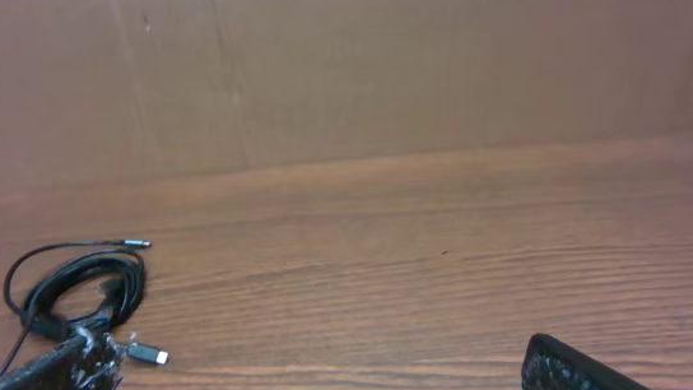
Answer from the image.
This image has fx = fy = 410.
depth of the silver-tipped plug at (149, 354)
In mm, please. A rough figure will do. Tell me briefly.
Around 318 mm.
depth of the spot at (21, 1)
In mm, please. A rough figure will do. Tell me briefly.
Around 539 mm.
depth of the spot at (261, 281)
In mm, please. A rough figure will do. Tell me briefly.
Around 396 mm.
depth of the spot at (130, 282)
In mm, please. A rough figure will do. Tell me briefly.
Around 387 mm.
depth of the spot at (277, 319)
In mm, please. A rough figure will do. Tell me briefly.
Around 348 mm.
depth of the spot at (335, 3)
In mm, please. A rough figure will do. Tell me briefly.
Around 544 mm.
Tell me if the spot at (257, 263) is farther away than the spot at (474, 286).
yes
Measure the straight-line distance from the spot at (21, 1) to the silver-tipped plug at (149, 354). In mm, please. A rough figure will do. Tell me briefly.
About 533 mm apart.
